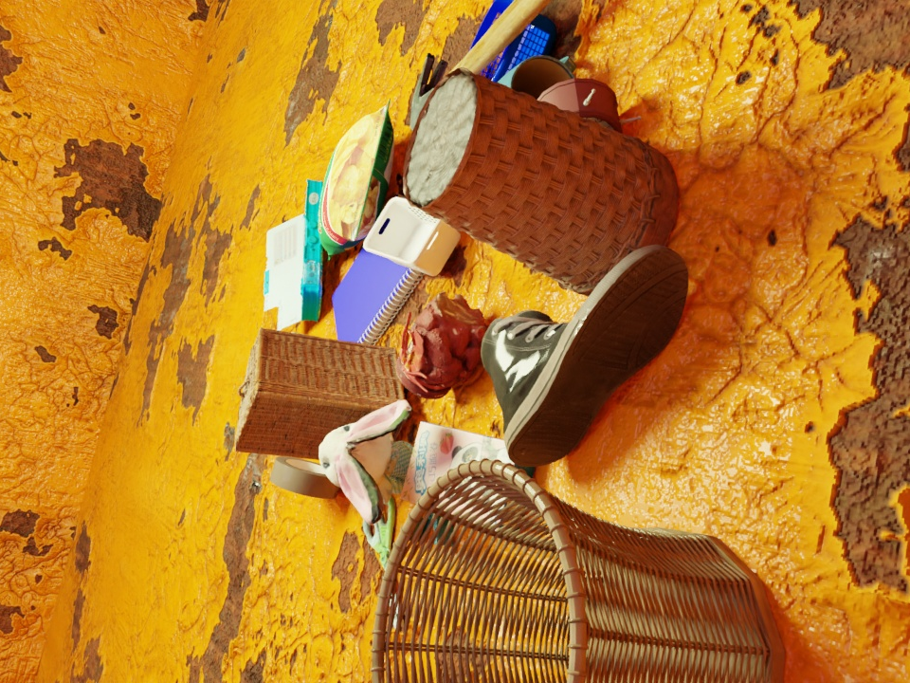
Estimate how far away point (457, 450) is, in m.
0.866
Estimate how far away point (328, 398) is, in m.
1.016
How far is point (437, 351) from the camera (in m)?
0.907
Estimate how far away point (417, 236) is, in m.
1.068
